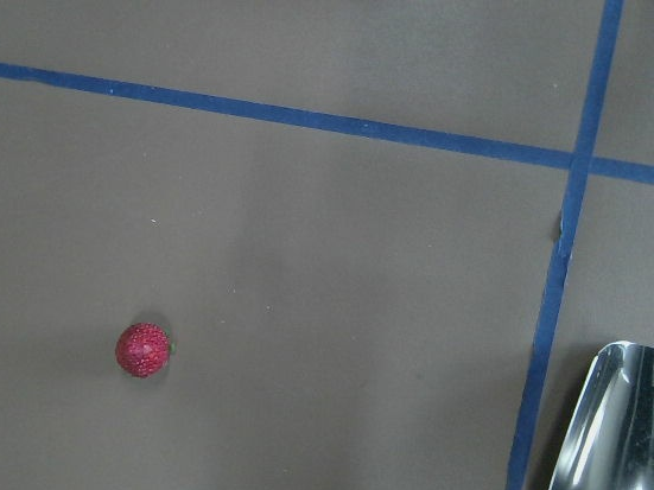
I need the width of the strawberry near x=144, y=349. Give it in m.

0.031 meters

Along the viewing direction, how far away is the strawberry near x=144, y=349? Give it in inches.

12.4 inches

